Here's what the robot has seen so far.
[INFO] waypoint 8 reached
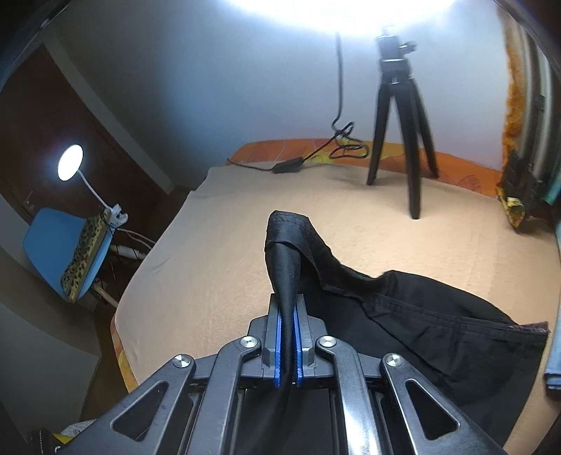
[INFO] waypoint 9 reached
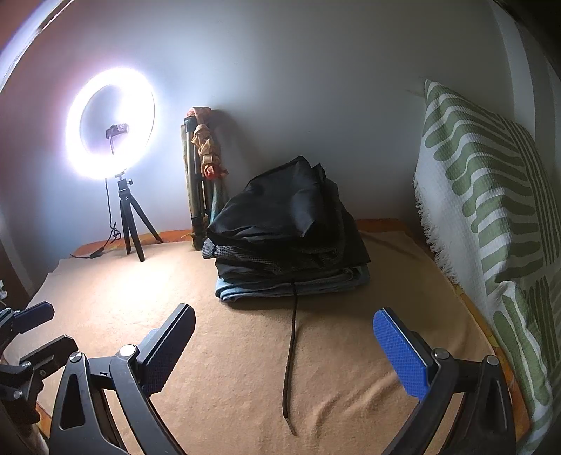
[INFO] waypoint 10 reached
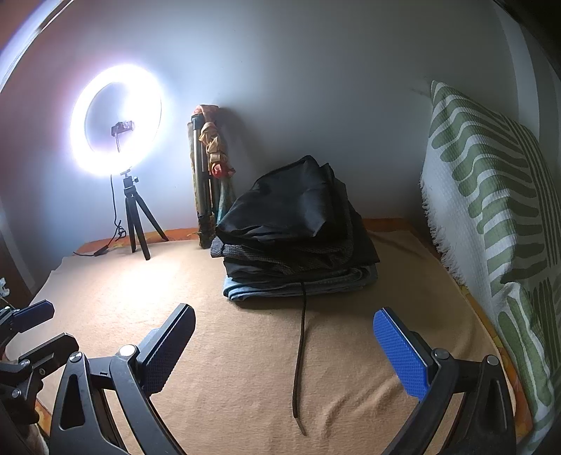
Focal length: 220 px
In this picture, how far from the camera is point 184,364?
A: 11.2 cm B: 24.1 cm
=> B
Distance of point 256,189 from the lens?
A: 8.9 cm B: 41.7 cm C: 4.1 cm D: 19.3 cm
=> B
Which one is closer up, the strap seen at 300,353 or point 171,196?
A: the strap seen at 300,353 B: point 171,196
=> A
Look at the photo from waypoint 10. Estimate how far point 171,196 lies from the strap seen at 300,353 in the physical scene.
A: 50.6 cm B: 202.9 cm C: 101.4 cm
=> A
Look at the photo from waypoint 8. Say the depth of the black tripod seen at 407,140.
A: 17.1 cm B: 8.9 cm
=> A
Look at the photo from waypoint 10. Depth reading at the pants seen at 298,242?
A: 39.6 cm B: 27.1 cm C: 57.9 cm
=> B
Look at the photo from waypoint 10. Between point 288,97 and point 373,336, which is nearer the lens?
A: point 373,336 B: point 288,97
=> A
